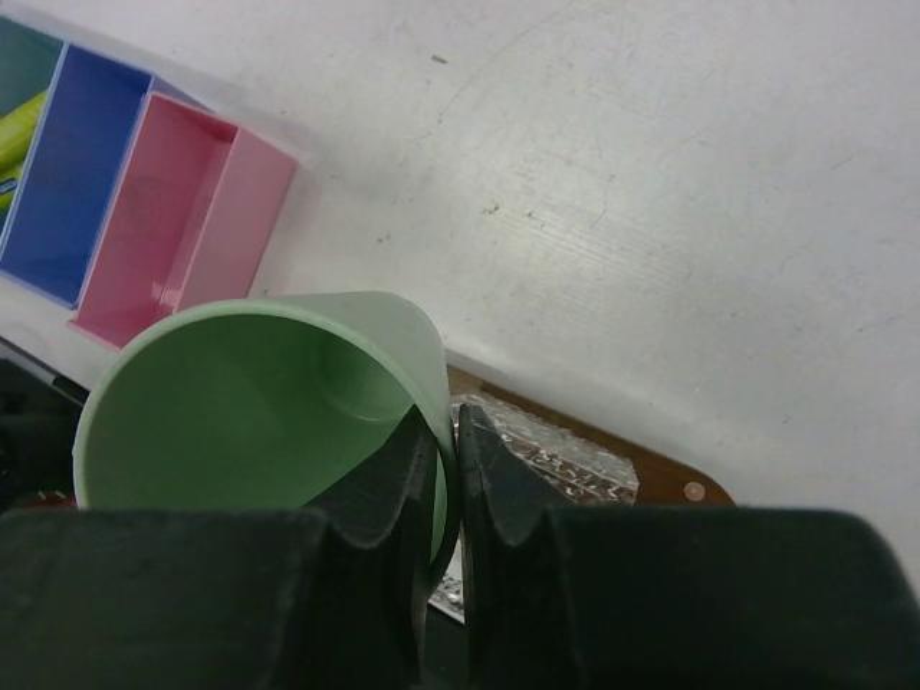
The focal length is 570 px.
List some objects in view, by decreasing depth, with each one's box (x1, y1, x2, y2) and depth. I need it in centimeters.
- pink plastic bin: [70, 93, 296, 348], 43.5 cm
- blue plastic bin: [0, 45, 190, 308], 41.3 cm

